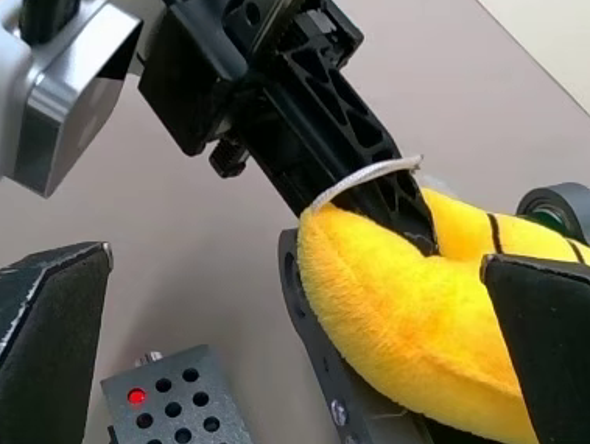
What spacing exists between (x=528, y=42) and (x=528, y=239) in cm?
31.8

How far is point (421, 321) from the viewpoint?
15.4cm

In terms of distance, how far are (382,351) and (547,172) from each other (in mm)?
238

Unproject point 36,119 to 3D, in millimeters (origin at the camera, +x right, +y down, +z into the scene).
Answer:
(-57, -23, 131)

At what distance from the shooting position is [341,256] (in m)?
0.160

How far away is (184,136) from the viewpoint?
7.54 inches

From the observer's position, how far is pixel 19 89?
12.7 cm

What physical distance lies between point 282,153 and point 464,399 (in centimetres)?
8.4

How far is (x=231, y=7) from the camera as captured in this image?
0.170 meters

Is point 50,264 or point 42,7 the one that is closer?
point 50,264

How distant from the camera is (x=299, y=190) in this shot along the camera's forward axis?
0.183 m

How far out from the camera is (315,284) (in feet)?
0.538

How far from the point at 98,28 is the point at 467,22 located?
0.380m

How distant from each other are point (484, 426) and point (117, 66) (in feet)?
0.413

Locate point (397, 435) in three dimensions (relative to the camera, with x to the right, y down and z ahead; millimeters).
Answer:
(28, 58, 168)

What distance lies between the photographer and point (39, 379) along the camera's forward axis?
0.068 meters

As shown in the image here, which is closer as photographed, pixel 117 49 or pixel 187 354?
pixel 117 49

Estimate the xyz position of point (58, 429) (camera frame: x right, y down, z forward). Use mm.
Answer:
(-29, 25, 73)

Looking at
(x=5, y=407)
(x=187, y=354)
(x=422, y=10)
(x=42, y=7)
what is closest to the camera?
(x=5, y=407)

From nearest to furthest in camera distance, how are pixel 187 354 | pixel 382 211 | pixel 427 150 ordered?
pixel 382 211 → pixel 187 354 → pixel 427 150

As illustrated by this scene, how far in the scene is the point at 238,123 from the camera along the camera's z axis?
0.623 feet

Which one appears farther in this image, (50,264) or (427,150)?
(427,150)

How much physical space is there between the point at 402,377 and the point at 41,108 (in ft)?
0.352
